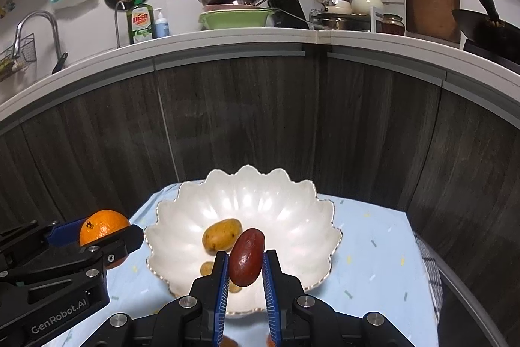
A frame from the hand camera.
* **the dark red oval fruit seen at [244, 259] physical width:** 17 millimeters.
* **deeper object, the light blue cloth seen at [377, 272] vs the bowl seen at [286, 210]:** The bowl.
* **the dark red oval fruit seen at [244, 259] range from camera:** 113 millimeters.
